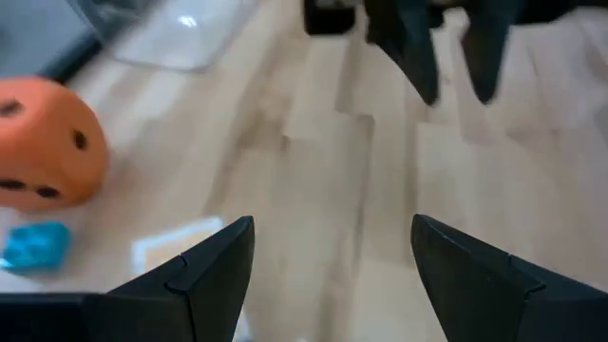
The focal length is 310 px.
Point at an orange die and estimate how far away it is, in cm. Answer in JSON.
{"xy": [53, 148], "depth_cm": 22.8}
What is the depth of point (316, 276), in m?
0.23
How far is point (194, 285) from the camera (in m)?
0.06
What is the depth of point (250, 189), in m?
0.27
